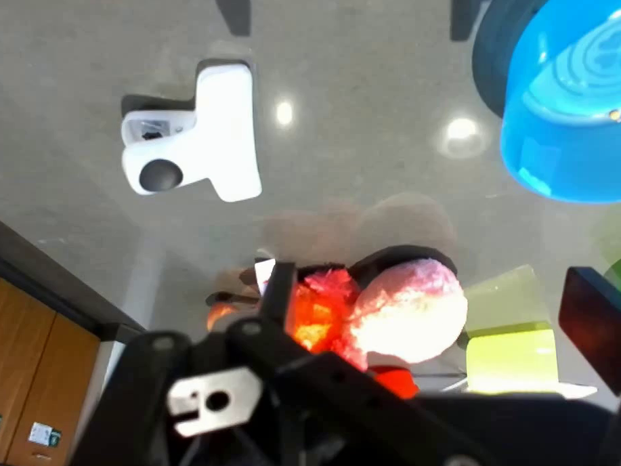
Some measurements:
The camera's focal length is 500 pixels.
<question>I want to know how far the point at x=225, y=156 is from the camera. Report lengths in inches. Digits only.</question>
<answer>10.5</answer>
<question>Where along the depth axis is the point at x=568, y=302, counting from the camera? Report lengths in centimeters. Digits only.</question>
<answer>15.3</answer>
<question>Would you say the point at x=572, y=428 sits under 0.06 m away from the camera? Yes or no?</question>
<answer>No</answer>
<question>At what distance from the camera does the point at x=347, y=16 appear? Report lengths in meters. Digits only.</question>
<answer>0.223</answer>
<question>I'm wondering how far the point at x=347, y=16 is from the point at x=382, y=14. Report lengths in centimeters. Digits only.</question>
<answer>1.6</answer>
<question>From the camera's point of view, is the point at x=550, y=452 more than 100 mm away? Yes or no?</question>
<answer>No</answer>
